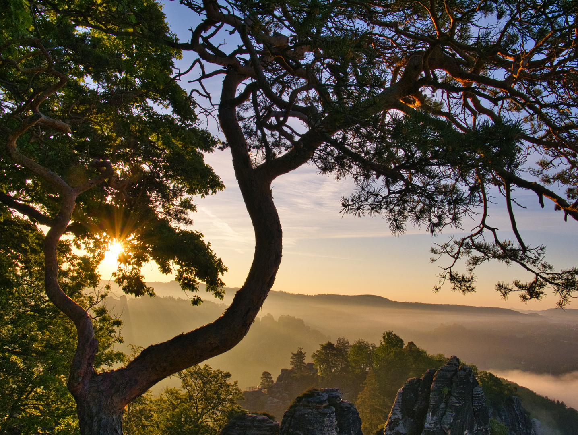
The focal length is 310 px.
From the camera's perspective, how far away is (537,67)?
4922 millimetres

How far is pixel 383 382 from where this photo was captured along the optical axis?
1895 inches

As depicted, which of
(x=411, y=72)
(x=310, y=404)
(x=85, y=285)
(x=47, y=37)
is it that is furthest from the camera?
(x=310, y=404)

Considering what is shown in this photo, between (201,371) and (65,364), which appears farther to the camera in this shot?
(201,371)

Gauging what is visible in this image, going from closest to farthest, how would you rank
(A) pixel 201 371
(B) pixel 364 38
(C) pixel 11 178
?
(B) pixel 364 38 → (C) pixel 11 178 → (A) pixel 201 371

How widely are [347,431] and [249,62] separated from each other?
2535cm

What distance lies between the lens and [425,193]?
163 inches

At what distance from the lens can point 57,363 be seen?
1114cm

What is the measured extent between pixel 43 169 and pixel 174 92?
4580mm

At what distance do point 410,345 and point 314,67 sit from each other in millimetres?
55547

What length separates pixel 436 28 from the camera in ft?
13.4

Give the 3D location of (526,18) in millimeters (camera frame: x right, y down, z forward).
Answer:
(3286, -2751, 4258)

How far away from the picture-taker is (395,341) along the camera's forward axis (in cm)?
5125

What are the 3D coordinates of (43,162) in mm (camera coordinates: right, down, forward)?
(-5177, -1166, 6477)

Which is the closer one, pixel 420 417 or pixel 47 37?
pixel 47 37

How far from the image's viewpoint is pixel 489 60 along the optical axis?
5.04 metres

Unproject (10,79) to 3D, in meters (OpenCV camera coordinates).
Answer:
(-5.68, -2.82, 6.27)

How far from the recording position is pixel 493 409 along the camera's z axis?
4109cm

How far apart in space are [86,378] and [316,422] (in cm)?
2090

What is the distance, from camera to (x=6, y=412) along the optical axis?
34.0 ft

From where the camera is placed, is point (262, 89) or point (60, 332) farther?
point (60, 332)

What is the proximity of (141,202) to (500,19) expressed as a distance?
8503mm

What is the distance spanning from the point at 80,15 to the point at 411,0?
5588 mm
